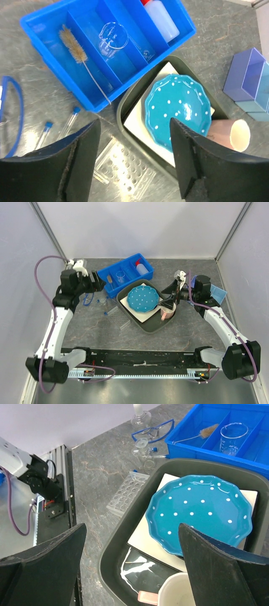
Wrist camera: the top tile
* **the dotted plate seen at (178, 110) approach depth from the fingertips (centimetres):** 17.2
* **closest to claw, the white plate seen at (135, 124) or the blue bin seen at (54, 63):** blue bin
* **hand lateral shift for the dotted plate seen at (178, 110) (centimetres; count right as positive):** 11.0
